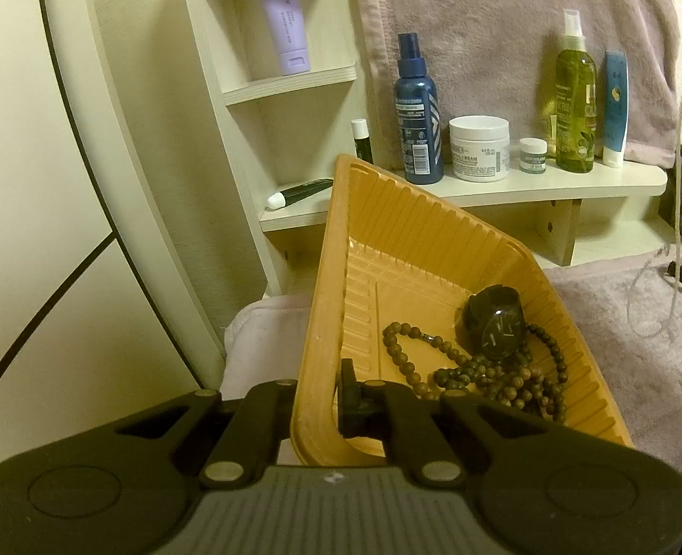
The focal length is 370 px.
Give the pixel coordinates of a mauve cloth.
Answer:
[665,358]

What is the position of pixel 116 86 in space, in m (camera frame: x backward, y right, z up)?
(-0.347, -0.275, 0.236)

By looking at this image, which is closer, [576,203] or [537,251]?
[576,203]

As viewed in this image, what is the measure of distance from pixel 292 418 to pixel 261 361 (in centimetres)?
24.7

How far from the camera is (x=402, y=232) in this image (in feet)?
1.063

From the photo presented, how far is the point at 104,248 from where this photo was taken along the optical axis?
39.7 cm

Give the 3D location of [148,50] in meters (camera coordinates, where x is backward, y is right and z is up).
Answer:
(-0.329, -0.225, 0.266)

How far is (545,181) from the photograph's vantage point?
33.2 cm

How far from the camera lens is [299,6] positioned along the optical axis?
10.75 inches

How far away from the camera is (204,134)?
398mm

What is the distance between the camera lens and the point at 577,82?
28.6cm

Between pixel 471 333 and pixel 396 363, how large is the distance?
80 millimetres

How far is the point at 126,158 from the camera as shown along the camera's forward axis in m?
0.369

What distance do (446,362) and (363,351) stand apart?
0.071m

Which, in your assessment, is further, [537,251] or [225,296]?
[225,296]

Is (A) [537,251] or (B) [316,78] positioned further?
(A) [537,251]

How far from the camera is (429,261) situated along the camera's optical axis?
0.339m

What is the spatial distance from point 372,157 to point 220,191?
196 millimetres

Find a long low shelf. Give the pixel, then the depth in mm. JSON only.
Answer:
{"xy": [566, 187], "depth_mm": 318}
